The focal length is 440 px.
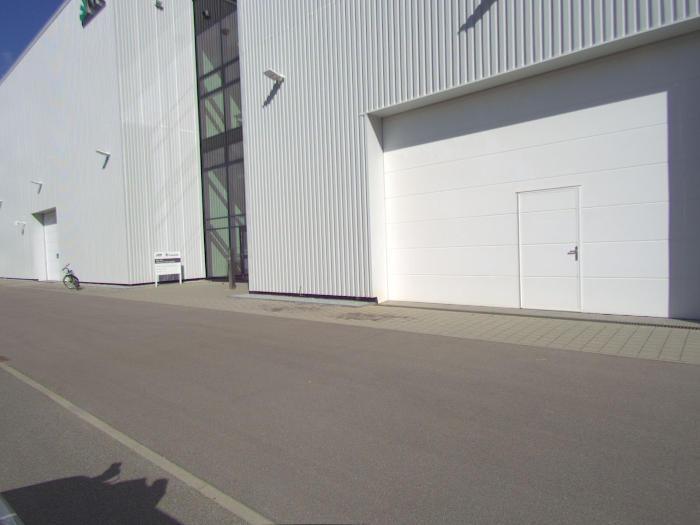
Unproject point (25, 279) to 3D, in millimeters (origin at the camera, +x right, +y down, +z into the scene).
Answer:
(-22511, 1139, 28741)

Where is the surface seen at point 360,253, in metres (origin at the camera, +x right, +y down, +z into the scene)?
(0.24, -0.21, 10.50)

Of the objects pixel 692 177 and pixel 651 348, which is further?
pixel 692 177

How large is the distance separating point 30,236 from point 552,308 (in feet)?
104

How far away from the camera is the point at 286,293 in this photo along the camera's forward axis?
479 inches

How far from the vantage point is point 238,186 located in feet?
75.9

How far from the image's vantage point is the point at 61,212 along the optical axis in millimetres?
23710

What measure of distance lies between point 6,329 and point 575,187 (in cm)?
1247

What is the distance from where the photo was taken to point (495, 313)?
8.82m

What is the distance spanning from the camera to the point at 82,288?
20375 millimetres

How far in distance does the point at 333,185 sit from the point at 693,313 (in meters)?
7.38

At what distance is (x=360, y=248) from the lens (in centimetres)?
1049

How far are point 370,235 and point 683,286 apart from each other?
5.72 metres

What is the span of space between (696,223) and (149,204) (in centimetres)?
1901

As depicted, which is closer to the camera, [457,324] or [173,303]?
[457,324]

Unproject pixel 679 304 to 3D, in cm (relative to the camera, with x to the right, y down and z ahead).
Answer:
(526, 66, 742)

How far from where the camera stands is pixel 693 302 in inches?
287

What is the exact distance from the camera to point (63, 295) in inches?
682

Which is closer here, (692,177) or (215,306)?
(692,177)

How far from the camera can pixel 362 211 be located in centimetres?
1041

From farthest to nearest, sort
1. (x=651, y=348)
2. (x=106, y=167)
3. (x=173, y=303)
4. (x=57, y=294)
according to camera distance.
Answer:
(x=106, y=167) > (x=57, y=294) > (x=173, y=303) > (x=651, y=348)

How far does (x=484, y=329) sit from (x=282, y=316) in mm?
4371

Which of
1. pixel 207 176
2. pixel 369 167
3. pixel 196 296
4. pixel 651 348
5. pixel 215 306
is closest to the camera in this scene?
pixel 651 348
